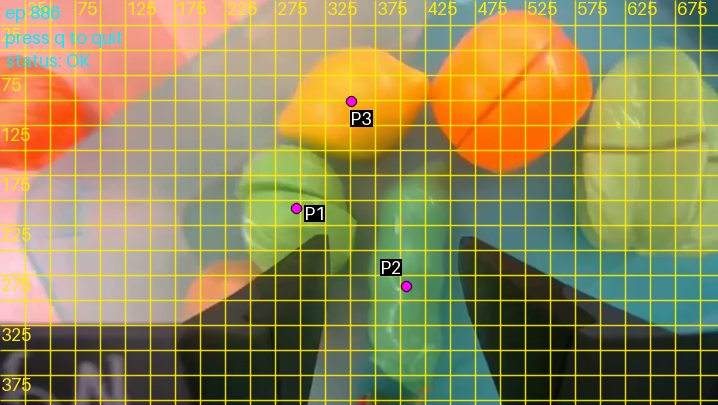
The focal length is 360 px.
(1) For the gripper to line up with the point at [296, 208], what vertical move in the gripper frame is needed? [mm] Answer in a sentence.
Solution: The up/down move of the end effector in its own frame that lines it up with the point at [296, 208] is 6 mm up.
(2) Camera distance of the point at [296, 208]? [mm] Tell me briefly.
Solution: The point at [296, 208] sits 131 mm from the camera.
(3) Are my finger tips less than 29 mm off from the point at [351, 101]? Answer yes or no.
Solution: no
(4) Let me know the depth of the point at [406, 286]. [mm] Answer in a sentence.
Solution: The range from the camera to the point at [406, 286] is 133 mm.
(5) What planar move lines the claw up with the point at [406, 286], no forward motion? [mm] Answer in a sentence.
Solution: Pointing the fingers straight at the point at [406, 286] calls for a shift of 7 mm right and 21 mm down.
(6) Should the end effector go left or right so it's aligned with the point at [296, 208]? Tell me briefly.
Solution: The point at [296, 208] lies to the gripper's left.
